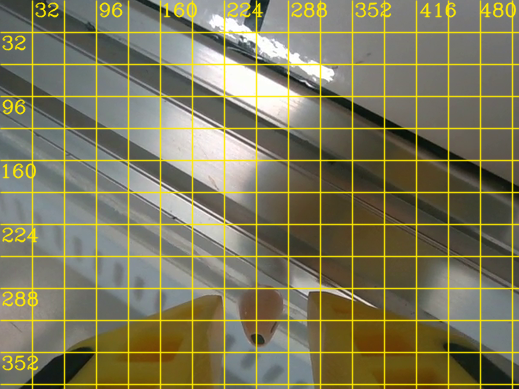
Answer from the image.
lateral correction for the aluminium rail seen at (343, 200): 0.8 inches to the right
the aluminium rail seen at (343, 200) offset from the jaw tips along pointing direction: 0.2 inches
